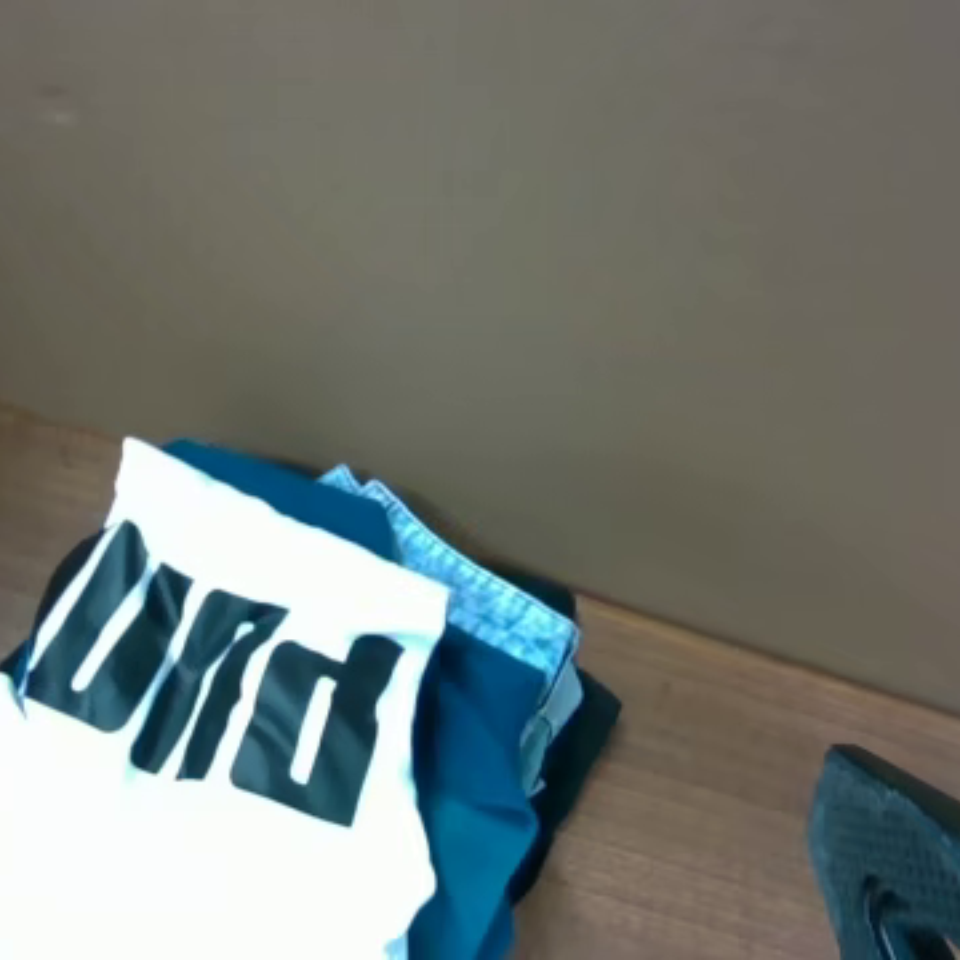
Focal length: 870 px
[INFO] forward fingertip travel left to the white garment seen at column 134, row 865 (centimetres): 14.9
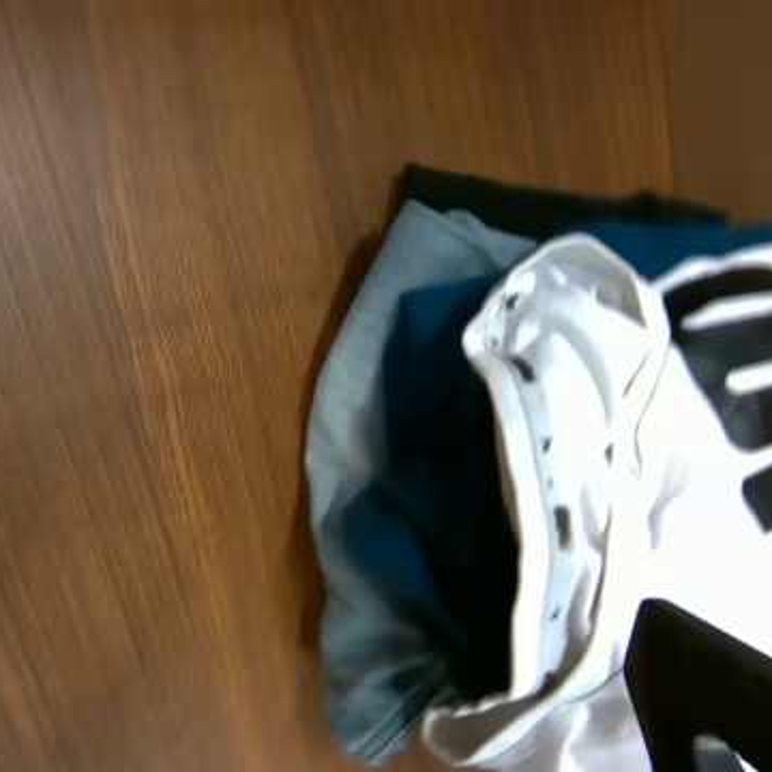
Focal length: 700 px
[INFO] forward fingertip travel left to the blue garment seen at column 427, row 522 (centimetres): 15.1
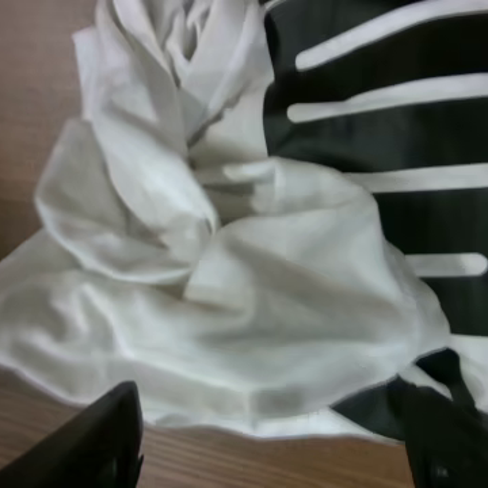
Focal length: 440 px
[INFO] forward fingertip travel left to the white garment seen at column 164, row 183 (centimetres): 9.1
